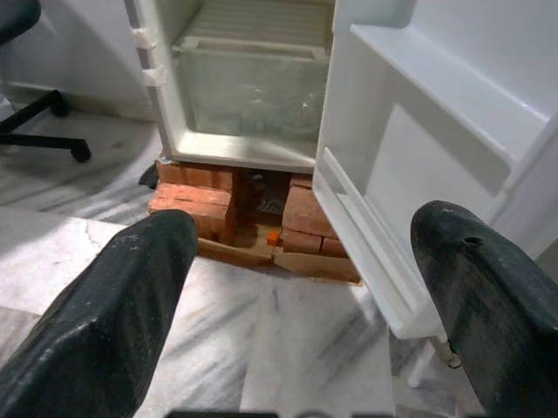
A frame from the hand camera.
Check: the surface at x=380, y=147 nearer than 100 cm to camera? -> yep
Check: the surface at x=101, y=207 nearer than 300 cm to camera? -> yep
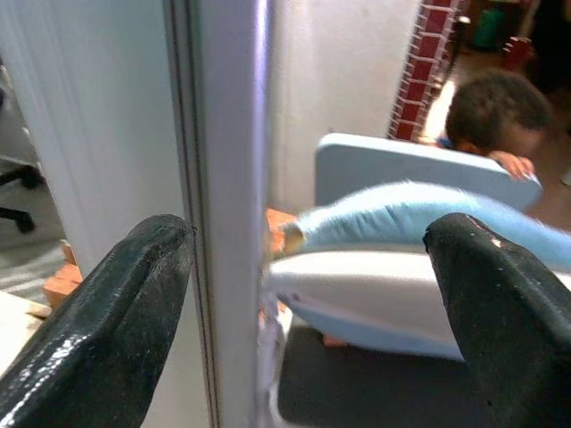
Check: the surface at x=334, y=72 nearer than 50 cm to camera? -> nope
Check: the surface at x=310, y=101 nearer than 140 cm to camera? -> yep
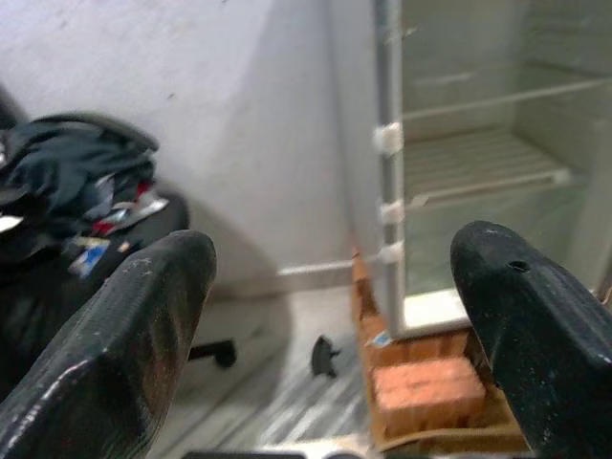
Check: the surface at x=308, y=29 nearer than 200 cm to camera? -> yep
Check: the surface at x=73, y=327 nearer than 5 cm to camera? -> nope
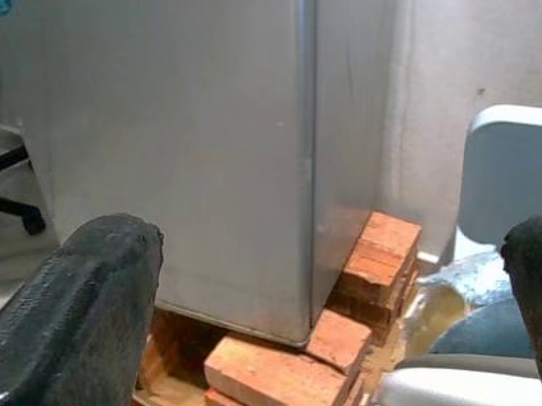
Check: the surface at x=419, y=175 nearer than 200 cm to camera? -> yep
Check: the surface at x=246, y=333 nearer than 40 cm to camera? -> nope
